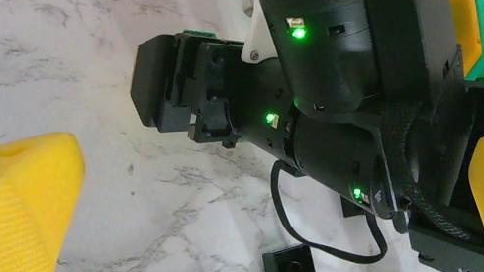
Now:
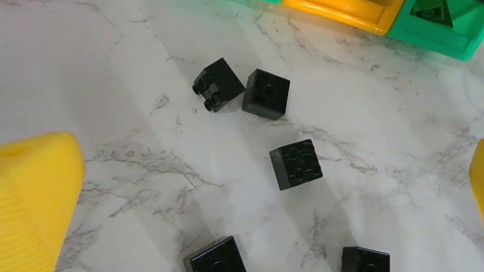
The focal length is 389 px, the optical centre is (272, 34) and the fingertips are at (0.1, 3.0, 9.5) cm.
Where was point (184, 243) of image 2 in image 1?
[262, 242]
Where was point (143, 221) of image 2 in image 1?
[233, 213]
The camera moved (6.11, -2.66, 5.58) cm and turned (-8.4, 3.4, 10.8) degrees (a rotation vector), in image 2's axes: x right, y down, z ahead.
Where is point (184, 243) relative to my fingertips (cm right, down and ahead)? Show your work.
In image 1: (262, 242)
Lens distortion: small
Without the rotation = (262, 242) rotated by (8.4, -3.4, -10.8) degrees = (272, 174)
Parallax in x = 272 - 184 = 88 px
Pixels from centre = 272 - 272 = 0 px
Depth = (focal length · move right - pixels from centre · move ahead) / parallax = (389 · 6.11 - 0 · 5.58) / 88 = (2376.79 - 0) / 88 = 2376.79 / 88 = 27.0 cm
Right of the camera ≈ -6.2 cm
Down from the camera ≈ 14.7 cm
Offset = (right, down, depth) - fingertips = (-6.2, 14.7, 27.0) - (0.1, 3.0, 9.5) = (-6.3, 11.7, 17.5) cm
Would closing now pinch that exact spot? no
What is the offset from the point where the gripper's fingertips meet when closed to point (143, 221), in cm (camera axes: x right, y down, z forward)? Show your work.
In image 1: (233, 213)
Lens distortion: small
Without the rotation = (233, 213) rotated by (8.4, -3.4, -10.8) degrees = (240, 155)
Parallax in x = 240 - 143 = 97 px
Pixels from centre = 240 - 272 = -32 px
Depth = (focal length · move right - pixels from centre · move ahead) / parallax = (389 · 6.11 - (-32) · 5.58) / 97 = (2376.79 - (-178.56)) / 97 = 2555.35 / 97 = 26.3 cm
Right of the camera ≈ -8.9 cm
Down from the camera ≈ 12.8 cm
Offset = (right, down, depth) - fingertips = (-8.9, 12.8, 26.3) - (0.1, 3.0, 9.5) = (-9.0, 9.8, 16.8) cm
Would closing now pinch that exact spot? no
